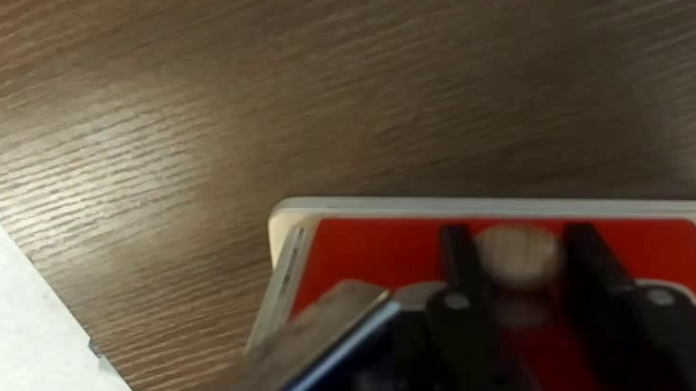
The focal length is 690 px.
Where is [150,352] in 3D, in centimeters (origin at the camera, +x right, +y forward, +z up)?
(-7.5, 27.2, -6.0)

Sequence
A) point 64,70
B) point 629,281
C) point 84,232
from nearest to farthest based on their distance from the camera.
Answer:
1. point 629,281
2. point 64,70
3. point 84,232

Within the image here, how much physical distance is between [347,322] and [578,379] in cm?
5.7

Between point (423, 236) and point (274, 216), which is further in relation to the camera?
point (274, 216)

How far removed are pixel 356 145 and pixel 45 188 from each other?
108 millimetres

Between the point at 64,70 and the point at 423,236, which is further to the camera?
the point at 64,70

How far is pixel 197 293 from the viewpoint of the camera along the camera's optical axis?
0.254 meters

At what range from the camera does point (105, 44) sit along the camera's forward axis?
21.2cm

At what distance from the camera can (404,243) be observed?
19.4 cm

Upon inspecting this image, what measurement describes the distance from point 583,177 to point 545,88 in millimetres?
32

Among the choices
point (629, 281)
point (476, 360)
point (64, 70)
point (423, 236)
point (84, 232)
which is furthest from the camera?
point (84, 232)

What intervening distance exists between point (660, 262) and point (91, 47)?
0.174 meters

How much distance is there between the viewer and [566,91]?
0.640 ft

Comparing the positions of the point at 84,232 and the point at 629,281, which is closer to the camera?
the point at 629,281

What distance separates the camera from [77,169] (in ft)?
0.773

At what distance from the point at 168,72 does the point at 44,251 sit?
0.292ft

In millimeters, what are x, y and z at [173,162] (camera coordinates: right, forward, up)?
(-55, 228, 11)

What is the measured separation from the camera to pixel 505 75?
196 millimetres

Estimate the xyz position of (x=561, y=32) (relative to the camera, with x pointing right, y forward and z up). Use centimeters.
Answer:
(5.9, 18.7, 4.5)

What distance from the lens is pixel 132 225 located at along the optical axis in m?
0.244

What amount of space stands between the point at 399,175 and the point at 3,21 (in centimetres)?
12.5

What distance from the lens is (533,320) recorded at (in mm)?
156

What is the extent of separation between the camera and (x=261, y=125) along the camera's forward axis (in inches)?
8.51
